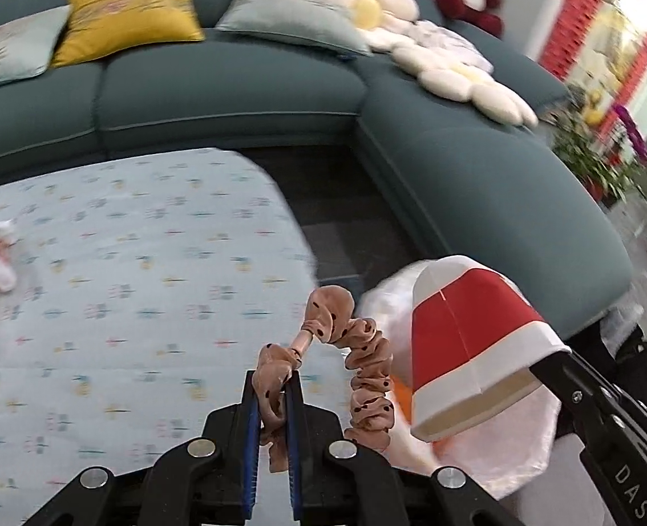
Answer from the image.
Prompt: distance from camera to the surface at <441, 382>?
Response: About 0.154 m

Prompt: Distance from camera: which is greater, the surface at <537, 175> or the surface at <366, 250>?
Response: The surface at <366, 250>

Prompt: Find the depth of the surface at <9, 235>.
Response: About 0.266 m

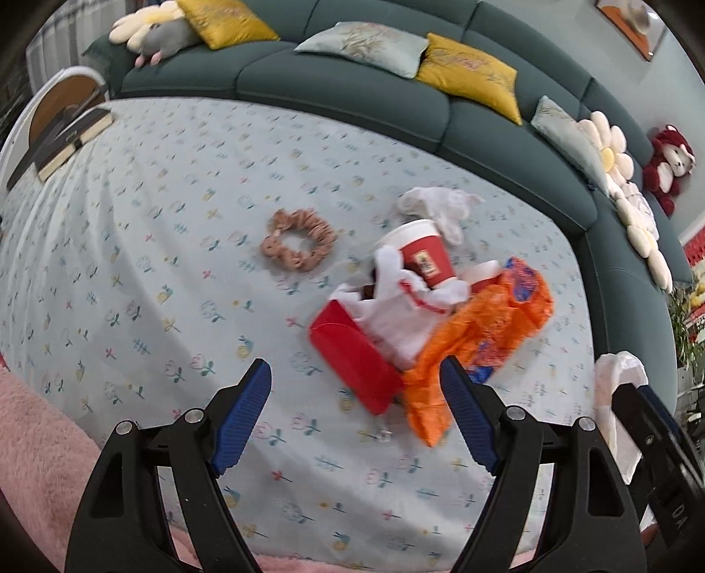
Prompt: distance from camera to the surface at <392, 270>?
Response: About 0.228 m

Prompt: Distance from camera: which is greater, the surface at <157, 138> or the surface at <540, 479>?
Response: The surface at <157, 138>

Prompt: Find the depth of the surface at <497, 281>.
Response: About 0.254 m

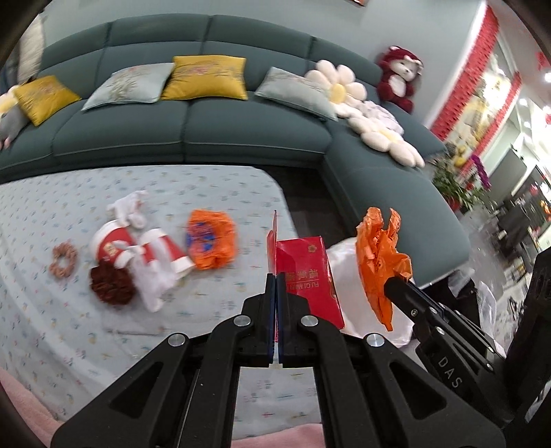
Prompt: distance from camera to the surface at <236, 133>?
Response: About 0.826 m

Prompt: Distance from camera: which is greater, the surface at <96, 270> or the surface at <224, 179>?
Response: The surface at <224, 179>

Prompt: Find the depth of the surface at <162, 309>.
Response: About 0.273 m

